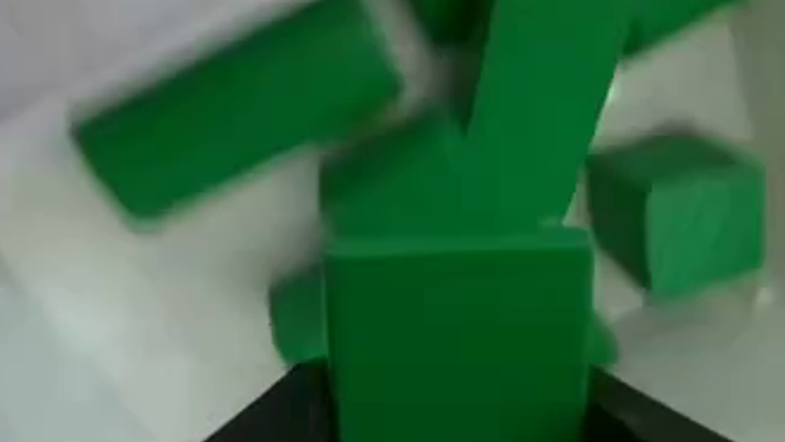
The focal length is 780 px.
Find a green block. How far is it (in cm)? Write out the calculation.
Position in the image: (298, 81)
Endpoints: (101, 181), (378, 43)
Size in the image = sqrt((378 - 101)^2 + (181 - 43)^2) = 309 px
True size: about 6.0 cm
Depth = focal length * true size / size in the image = 780 * 6.0 / 309 = 15.1 cm
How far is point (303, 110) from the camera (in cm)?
15.4
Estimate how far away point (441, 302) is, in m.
0.087
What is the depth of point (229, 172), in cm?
15.7
